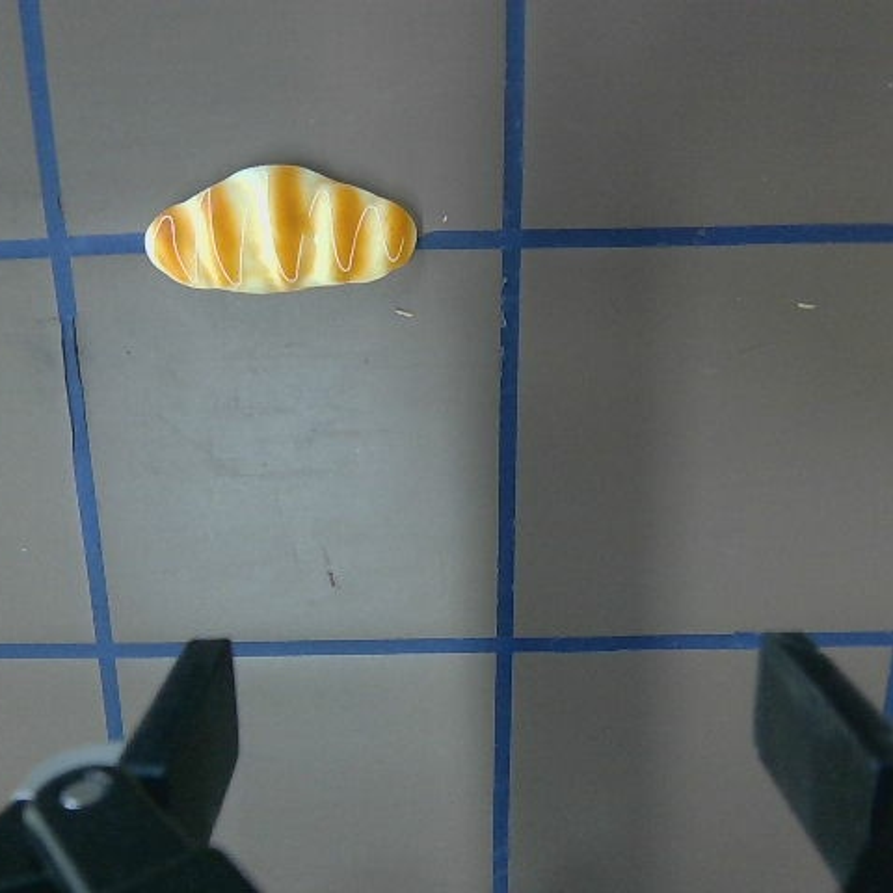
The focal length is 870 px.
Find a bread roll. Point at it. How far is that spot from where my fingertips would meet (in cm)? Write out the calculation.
Where the fingertips would meet: pixel (496, 655), depth: about 15.9 cm
Bread roll: pixel (283, 235), depth: about 42.5 cm
Ahead = object depth - fingertip depth = 42.5 - 15.9 = 26.6 cm
Right of the fingertips: about -8.5 cm
Down from the fingertips: about -14.0 cm
Total distance = sqrt(ahead^2 + right^2 + down^2) = sqrt(26.6^2 + (-8.5)^2 + (-14.0)^2) = 31.2 cm
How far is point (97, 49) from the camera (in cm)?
43.5
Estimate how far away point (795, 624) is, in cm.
52.3
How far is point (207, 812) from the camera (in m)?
0.123
